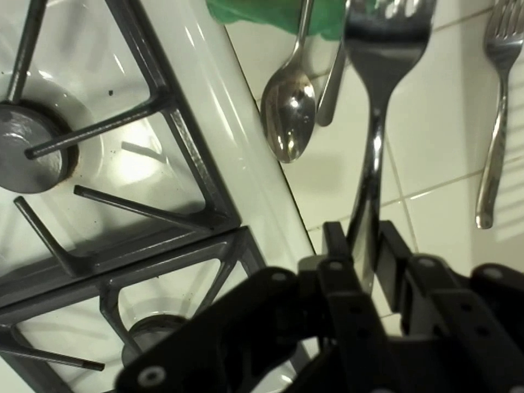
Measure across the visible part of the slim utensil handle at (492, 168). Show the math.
Actual span ≈ 11.7 cm
Opposite edges: (482, 228), (508, 78)
Apparent span = √((508 - 482)² + (228 - 78)²) = 152 px
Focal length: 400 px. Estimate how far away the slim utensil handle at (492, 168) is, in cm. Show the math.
Distance from the camera = focal length × actual span / apparent span = 400 × 11.7 / 152 = 30.8 cm
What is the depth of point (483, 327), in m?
0.091
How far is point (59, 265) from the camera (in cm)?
33.8
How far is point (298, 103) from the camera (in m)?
0.270
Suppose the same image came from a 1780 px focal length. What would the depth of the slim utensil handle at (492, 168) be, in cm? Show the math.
Distance from the camera = focal length × actual span / apparent span = 1780 × 11.7 / 152 = 137.0 cm
